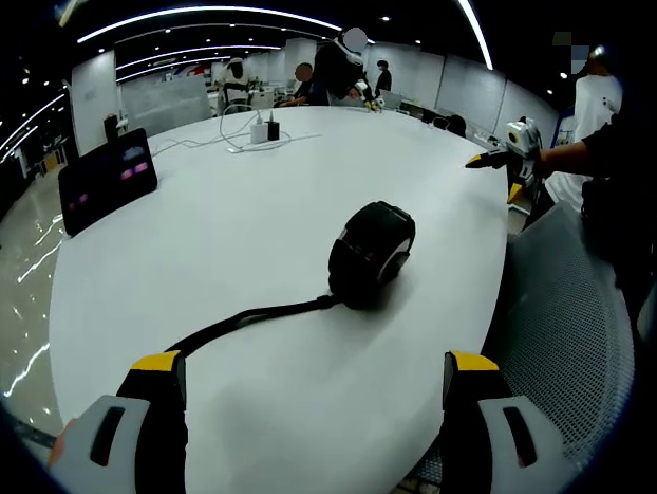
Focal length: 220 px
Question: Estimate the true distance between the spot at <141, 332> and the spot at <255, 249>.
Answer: Going straight from the spot at <141, 332> to the spot at <255, 249> covers 6.3 inches.

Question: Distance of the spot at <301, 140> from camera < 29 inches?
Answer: yes

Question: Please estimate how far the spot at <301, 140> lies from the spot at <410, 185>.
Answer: Measured point to point, the spot at <301, 140> and the spot at <410, 185> are 13.4 inches apart.

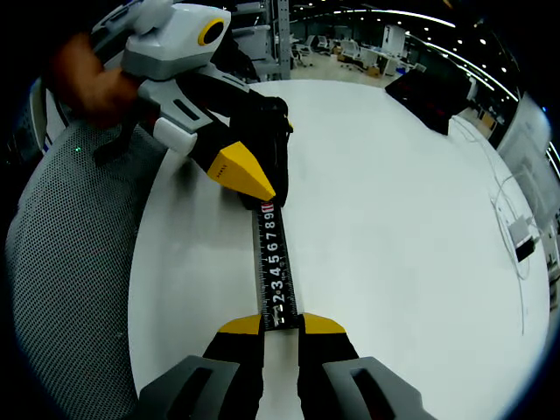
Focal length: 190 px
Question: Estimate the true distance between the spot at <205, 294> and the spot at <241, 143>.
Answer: Going straight from the spot at <205, 294> to the spot at <241, 143> covers 4.8 inches.

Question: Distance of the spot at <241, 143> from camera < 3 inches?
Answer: no

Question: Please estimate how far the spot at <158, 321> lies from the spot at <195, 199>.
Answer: Measured point to point, the spot at <158, 321> and the spot at <195, 199> are 5.1 inches apart.

